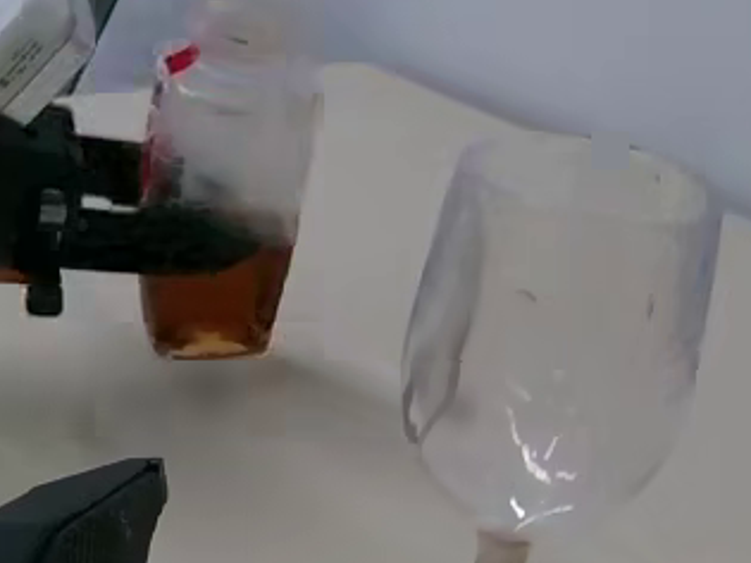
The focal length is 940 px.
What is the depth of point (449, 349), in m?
0.20
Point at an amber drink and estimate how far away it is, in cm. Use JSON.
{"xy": [213, 301], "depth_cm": 38.3}
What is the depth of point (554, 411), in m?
0.19
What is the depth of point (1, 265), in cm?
32.5
